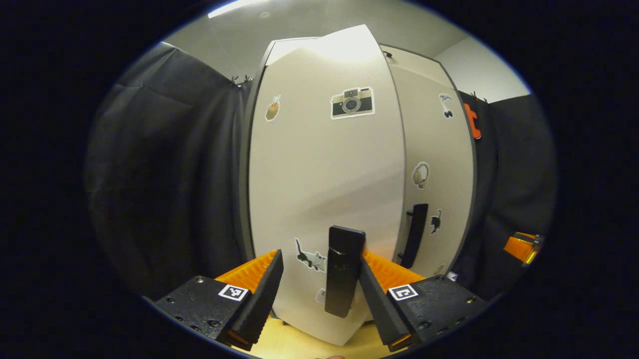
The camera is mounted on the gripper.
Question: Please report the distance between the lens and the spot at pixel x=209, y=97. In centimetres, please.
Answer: 52.2 centimetres.

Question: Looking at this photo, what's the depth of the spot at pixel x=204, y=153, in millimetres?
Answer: 561 millimetres.

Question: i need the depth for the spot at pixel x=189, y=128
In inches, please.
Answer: 18.0 inches.

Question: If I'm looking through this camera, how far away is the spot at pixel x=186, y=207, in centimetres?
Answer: 46.0 centimetres.

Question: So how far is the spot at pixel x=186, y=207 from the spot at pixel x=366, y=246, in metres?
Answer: 0.661 metres.

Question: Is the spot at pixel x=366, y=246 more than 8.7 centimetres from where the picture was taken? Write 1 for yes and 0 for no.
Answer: 1

